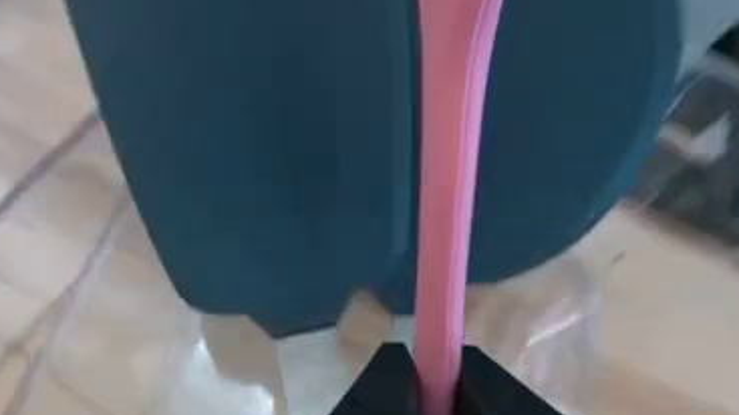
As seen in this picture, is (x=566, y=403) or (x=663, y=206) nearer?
(x=566, y=403)

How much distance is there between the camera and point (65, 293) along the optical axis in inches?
9.04

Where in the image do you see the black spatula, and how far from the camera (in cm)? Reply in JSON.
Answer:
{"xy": [327, 77], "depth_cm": 16.0}

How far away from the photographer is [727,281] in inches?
10.61

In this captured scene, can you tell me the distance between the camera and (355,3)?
15.6cm

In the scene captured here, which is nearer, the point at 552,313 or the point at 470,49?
the point at 470,49

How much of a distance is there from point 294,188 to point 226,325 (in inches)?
3.65

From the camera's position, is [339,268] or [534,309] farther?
[534,309]

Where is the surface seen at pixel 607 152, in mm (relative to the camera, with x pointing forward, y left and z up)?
(175, -63, 15)

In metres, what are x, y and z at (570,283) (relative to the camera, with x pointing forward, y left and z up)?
(0.259, -0.080, -0.030)

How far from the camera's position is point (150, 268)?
0.781ft

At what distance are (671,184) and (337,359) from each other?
16.0 centimetres

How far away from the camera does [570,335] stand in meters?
0.250

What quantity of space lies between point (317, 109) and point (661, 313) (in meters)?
0.177

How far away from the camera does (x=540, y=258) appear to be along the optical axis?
0.182 m

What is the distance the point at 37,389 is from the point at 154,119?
0.396 ft

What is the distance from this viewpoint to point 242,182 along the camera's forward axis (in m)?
0.160

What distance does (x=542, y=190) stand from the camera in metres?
0.176

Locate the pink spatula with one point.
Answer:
[444,117]
